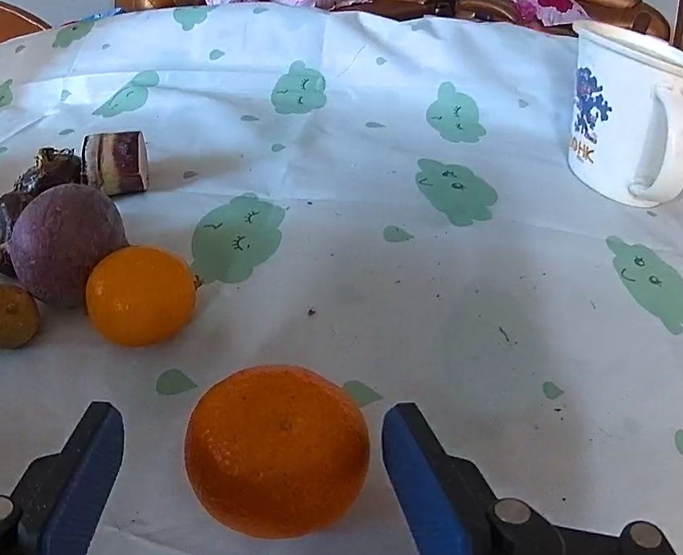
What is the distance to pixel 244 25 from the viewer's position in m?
0.384

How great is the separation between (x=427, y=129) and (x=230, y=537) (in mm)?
288

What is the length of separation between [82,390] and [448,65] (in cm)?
33.8

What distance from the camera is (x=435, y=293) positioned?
0.653 ft

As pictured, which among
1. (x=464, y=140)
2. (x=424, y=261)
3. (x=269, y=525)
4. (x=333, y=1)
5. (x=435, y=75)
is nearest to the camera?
(x=269, y=525)

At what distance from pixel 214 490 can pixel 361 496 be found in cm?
4.5

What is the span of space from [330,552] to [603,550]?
0.242ft

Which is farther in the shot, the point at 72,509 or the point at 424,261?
the point at 424,261

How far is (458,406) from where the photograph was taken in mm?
157

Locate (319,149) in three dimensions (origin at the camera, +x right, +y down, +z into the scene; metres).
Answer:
(-0.012, -0.077, 0.293)

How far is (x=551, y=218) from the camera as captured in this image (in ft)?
0.819

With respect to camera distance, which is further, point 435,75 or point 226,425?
point 435,75

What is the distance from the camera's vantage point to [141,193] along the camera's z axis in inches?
9.98

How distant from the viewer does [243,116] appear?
32.7 cm

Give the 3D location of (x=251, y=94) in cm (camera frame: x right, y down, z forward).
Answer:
(-6.7, -14.5, 36.7)

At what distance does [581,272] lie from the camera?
215 millimetres

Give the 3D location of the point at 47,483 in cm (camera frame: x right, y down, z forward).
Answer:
(-5.1, 3.8, 7.1)

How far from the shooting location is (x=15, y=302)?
0.156 m

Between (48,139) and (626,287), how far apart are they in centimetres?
39.1

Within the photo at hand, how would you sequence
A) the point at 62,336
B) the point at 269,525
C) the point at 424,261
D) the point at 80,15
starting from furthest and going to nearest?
the point at 80,15, the point at 424,261, the point at 62,336, the point at 269,525

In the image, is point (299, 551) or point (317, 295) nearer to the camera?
point (299, 551)

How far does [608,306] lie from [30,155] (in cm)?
36.9

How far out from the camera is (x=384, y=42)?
36.9 cm
